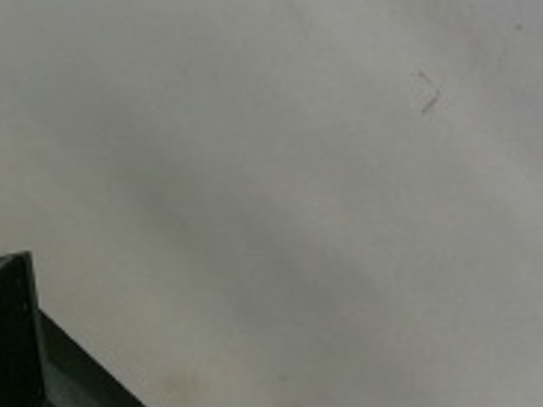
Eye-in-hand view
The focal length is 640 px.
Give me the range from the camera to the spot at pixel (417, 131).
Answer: Approximately 13.9 centimeters
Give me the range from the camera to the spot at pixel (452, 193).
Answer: Approximately 14.0 centimeters
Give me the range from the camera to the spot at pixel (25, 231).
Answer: Approximately 14.9 centimeters
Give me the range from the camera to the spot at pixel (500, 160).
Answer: Approximately 13.8 centimeters
